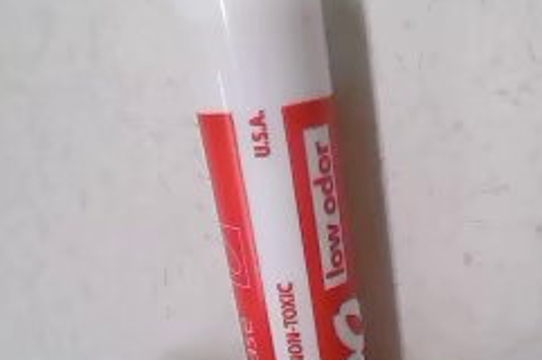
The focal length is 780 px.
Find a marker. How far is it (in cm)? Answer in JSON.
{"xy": [271, 140], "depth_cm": 9.4}
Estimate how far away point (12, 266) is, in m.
0.129
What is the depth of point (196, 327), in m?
0.126
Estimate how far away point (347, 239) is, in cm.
10.4
